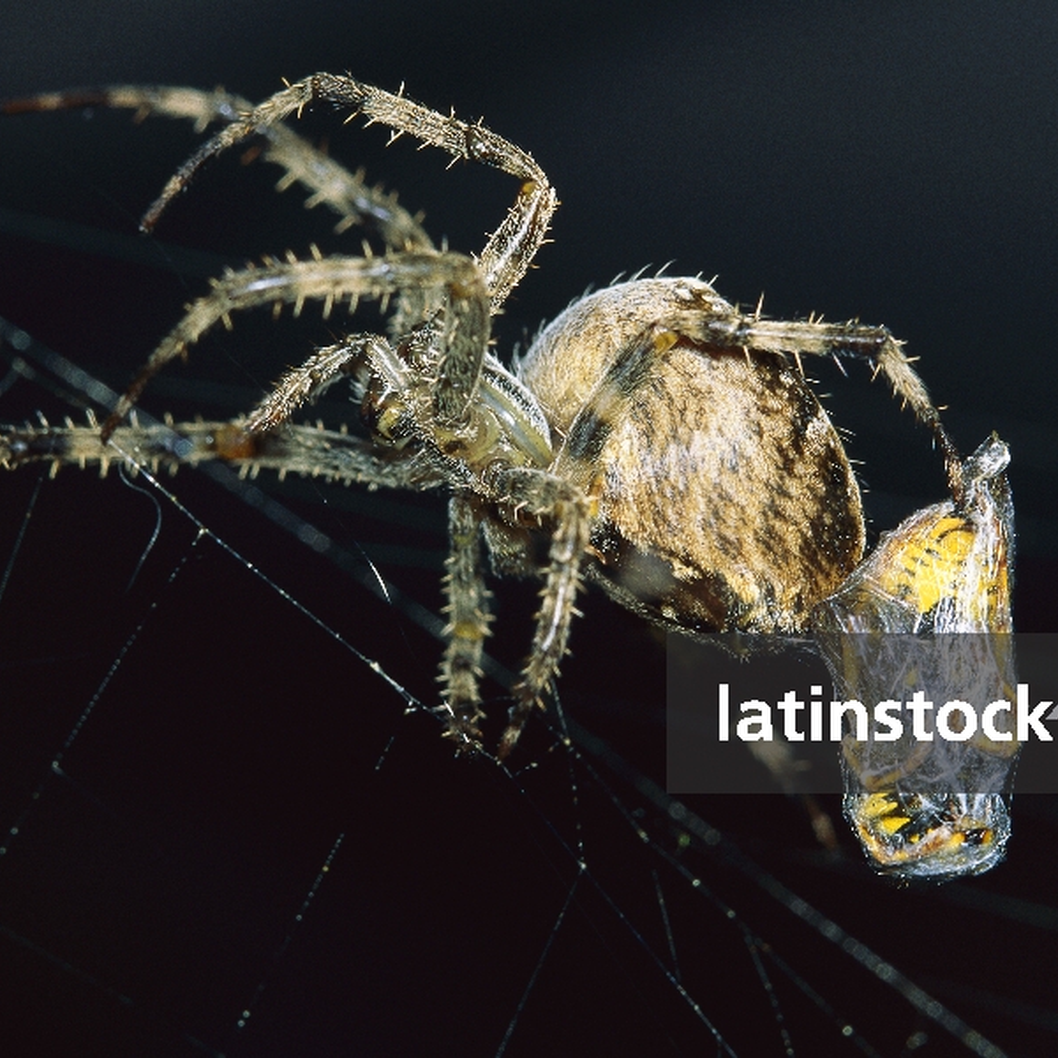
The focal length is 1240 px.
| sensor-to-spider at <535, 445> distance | 1.4 inches |
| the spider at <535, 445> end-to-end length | 1.1 inches |
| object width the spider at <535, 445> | 0.6 inches |
